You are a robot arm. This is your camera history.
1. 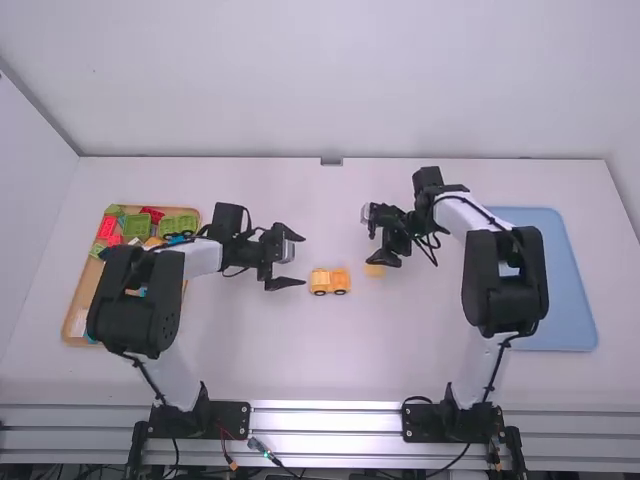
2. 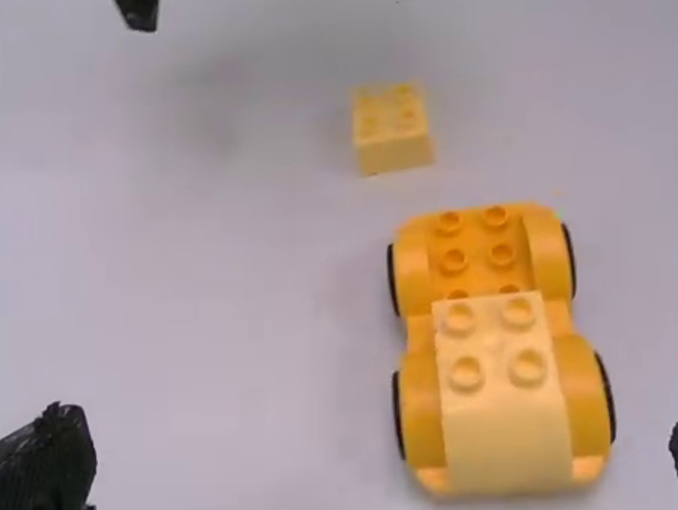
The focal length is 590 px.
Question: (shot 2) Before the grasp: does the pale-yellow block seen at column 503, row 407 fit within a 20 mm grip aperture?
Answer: No

